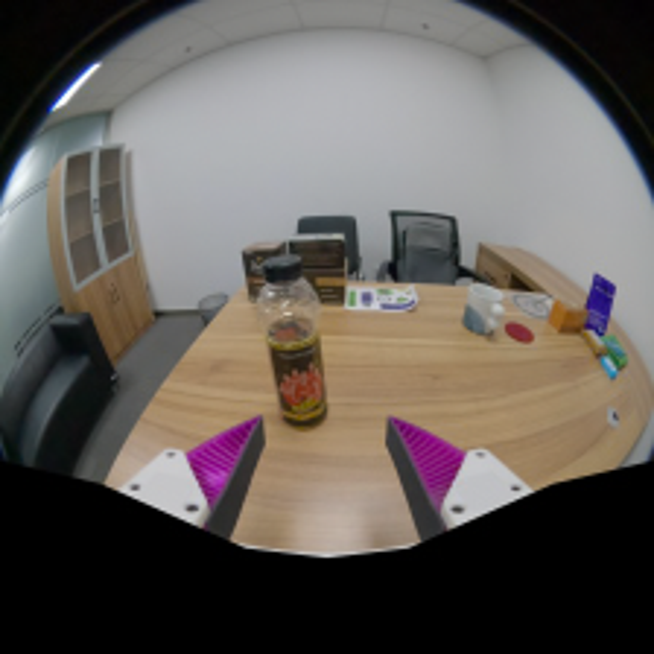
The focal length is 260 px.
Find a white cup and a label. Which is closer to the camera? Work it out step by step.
White cup: pixel (486, 310), depth ≈ 47.6 cm
Label: pixel (296, 357), depth ≈ 27.8 cm
Comparison: 27.8 < 47.6
Closer to the camera: label
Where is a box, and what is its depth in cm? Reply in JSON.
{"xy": [255, 255], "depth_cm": 60.9}
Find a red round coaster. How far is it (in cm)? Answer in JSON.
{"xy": [515, 331], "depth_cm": 51.2}
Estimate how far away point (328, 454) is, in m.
0.299
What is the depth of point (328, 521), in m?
0.218
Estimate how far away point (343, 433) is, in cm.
32.8
